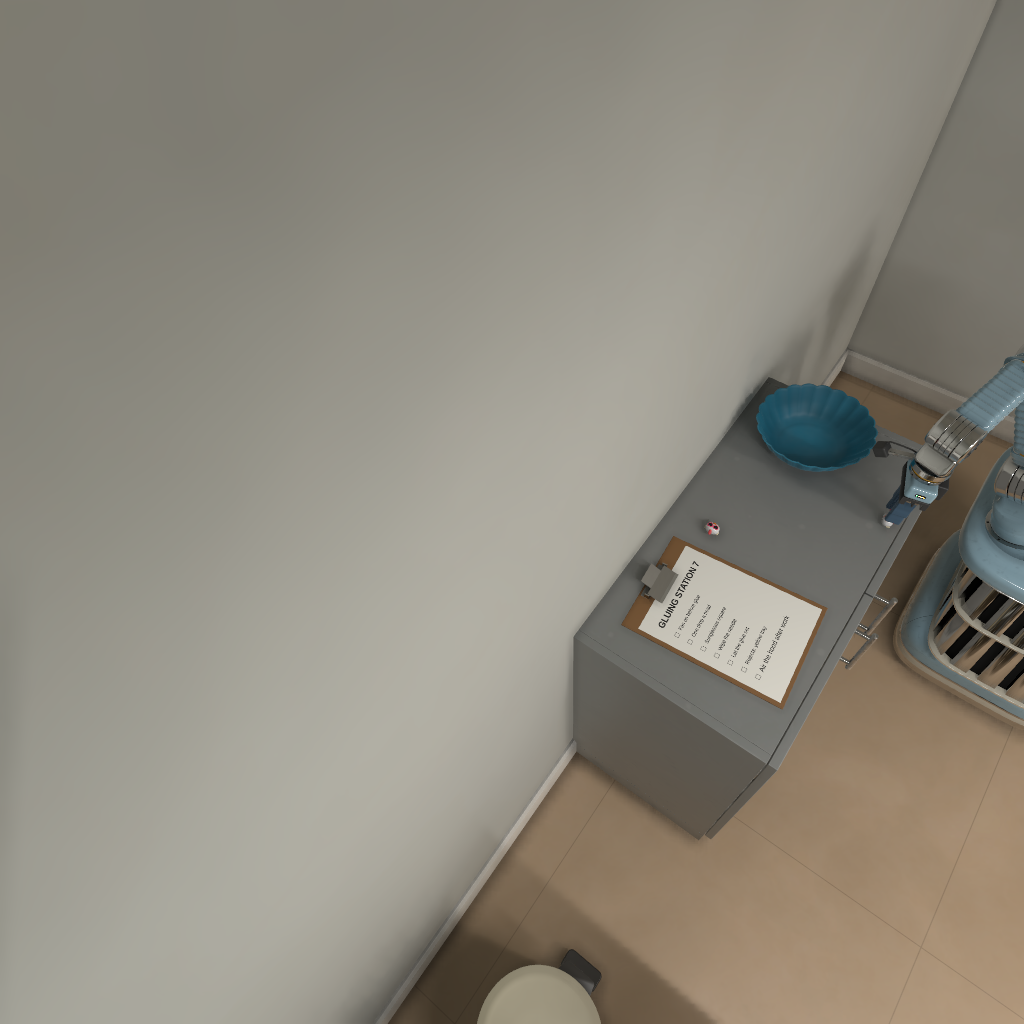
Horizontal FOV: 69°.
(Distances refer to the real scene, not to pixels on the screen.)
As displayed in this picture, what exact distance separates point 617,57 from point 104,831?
69.4 cm

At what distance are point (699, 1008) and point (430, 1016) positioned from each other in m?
0.64

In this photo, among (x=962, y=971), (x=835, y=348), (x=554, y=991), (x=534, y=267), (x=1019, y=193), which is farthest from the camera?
(x=835, y=348)

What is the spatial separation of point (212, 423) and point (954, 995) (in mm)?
2122

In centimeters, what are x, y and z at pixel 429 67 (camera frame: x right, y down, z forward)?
(-4.7, -25.6, 42.4)

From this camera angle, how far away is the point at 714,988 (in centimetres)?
175.6

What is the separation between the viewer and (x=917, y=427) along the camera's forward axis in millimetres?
2595

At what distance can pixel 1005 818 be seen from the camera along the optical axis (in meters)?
1.91

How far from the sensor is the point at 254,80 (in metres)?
0.34

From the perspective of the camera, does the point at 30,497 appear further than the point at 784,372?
No

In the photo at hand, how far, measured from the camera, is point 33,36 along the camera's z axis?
0.873 ft

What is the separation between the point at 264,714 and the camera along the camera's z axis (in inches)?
24.74

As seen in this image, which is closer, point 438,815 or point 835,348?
point 438,815

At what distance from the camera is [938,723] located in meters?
2.05

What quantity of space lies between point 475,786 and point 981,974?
4.454 feet

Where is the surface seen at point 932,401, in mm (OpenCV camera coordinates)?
(1487, -391, 2608)

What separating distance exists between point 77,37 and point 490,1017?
1657mm

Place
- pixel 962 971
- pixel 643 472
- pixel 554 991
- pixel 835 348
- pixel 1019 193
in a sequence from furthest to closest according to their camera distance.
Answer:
pixel 835 348 > pixel 1019 193 > pixel 962 971 > pixel 554 991 > pixel 643 472

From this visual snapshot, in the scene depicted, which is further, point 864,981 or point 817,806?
point 817,806

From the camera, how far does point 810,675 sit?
1.34m

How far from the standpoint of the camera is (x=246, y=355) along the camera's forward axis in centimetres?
41.9

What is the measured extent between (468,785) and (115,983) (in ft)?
2.40

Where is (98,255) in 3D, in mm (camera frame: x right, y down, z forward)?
(-181, -112, 323)
